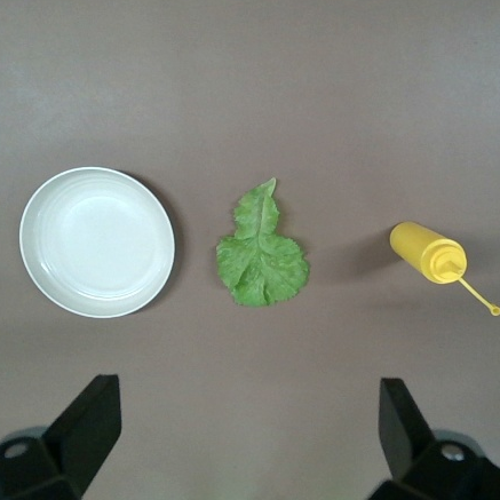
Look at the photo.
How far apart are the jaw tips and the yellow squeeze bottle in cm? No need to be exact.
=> 33 cm
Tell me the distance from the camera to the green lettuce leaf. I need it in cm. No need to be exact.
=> 58 cm
